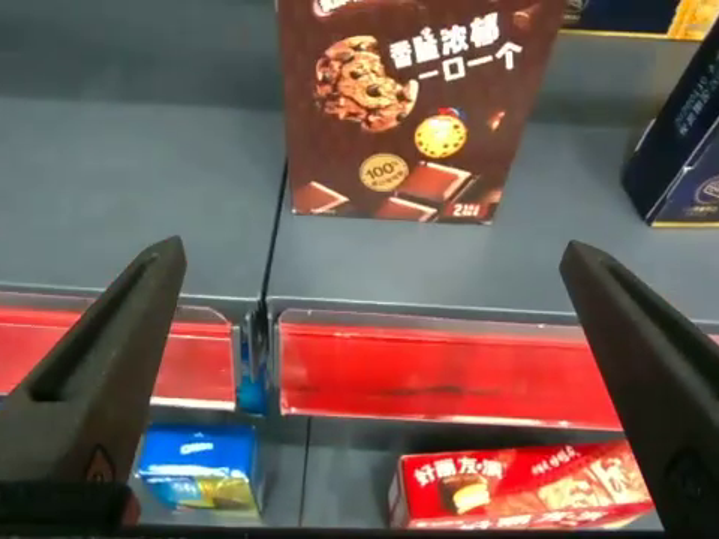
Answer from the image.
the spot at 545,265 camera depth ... 21.1 cm
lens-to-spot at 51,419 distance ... 6.8 cm
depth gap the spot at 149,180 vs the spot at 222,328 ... 4.1 cm
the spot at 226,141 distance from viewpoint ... 25.5 cm
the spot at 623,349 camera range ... 9.9 cm
